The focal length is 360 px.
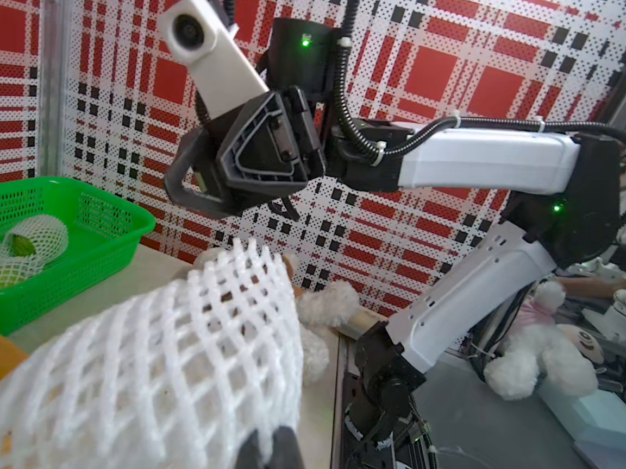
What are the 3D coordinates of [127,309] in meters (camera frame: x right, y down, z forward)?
(-0.052, 0.020, 0.095)

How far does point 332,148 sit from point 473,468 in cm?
49.8

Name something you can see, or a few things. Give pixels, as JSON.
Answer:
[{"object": "white foam net", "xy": [145, 371]}]

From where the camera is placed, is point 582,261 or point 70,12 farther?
point 70,12

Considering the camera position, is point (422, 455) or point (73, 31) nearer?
point (422, 455)

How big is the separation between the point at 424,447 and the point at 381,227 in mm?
383

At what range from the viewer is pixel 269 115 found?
238 mm

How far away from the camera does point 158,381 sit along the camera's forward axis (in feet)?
0.254

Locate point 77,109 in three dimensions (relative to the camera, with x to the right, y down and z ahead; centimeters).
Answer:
(-52.4, -25.9, 75.4)

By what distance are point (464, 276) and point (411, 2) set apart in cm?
45.8

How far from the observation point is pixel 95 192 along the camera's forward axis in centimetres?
70.6

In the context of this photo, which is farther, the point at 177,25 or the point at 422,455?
the point at 422,455

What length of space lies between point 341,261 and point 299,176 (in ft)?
1.876

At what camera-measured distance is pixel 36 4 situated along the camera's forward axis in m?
0.644

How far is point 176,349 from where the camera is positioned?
8.4 cm

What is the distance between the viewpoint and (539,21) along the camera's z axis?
66.1cm

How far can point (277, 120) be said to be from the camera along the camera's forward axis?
24.2 cm

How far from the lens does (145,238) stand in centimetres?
83.2
